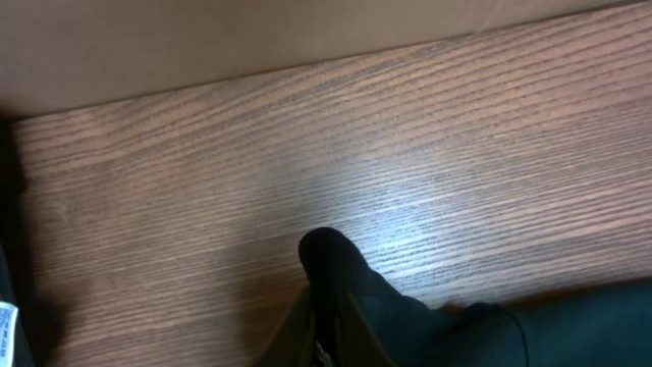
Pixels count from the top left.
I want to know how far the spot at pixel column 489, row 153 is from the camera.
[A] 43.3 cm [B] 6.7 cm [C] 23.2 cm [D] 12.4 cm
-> [C]
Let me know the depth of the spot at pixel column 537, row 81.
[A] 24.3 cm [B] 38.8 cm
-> [A]
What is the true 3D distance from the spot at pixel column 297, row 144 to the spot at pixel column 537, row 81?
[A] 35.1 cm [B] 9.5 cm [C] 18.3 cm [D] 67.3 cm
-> [C]
